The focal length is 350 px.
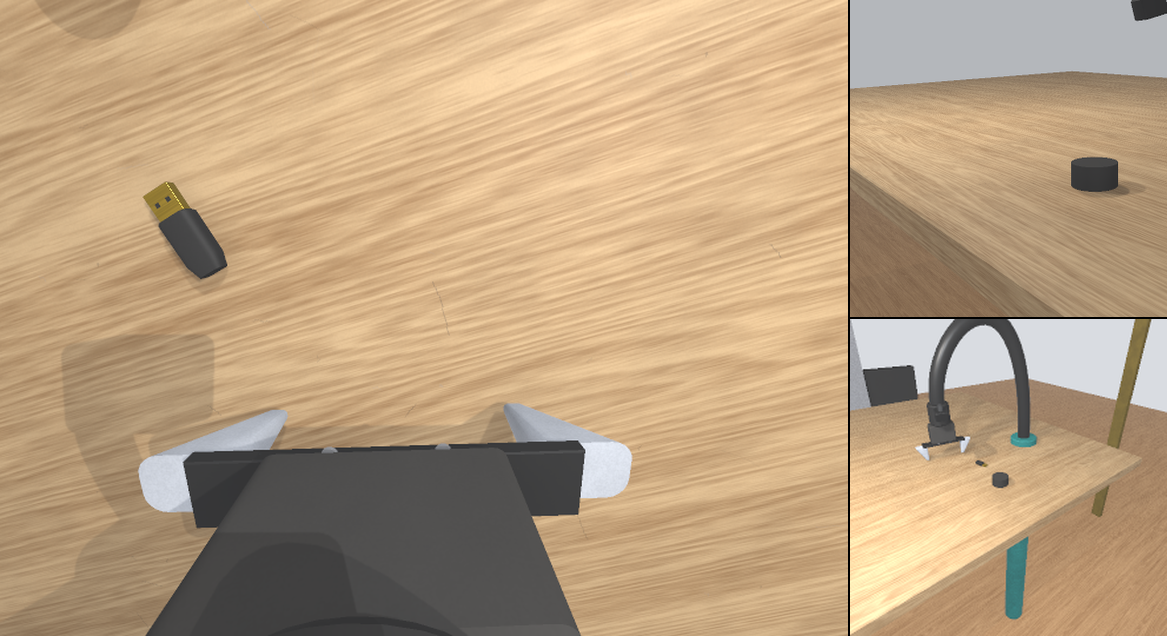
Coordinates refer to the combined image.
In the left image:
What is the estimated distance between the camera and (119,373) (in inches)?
6.44

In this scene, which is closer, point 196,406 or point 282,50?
point 282,50

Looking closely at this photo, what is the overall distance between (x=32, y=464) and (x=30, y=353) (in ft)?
0.204

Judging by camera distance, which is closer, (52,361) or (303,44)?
(303,44)

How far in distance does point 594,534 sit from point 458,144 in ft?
0.648

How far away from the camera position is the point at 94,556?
0.629 feet

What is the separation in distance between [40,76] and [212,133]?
67mm

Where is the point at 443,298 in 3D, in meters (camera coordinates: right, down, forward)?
(0.008, -0.008, 0.150)

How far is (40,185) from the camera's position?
0.144m

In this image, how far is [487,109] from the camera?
0.132m

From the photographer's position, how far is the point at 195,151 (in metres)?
0.139

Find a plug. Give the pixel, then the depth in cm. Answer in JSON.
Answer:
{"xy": [186, 230], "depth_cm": 13.7}

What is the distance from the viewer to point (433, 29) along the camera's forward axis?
0.413 ft

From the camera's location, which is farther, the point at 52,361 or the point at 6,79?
the point at 52,361

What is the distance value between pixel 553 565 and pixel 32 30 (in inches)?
12.82

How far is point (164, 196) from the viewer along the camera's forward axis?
0.136m

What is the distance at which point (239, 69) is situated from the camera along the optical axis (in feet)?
0.429

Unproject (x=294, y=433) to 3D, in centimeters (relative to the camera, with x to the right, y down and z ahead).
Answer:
(-6.3, 5.6, 16.9)
